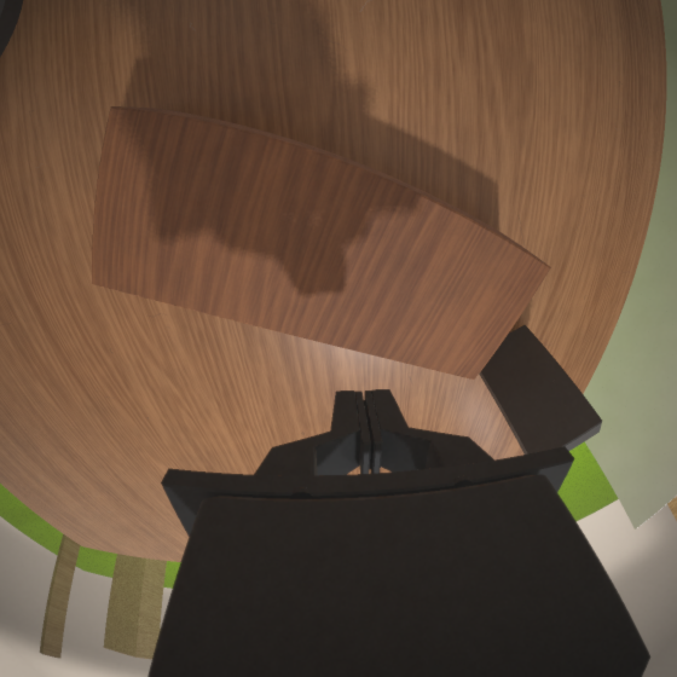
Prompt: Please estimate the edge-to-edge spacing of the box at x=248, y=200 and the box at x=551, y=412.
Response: 3.8 centimeters

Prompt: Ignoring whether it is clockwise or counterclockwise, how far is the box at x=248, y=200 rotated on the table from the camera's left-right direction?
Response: 22°

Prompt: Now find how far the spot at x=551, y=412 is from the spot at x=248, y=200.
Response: 19.9 centimeters

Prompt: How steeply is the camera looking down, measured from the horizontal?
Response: 53°

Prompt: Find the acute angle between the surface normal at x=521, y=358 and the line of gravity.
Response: 90°

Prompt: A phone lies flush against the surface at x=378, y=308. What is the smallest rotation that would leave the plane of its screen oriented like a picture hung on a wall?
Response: 90°

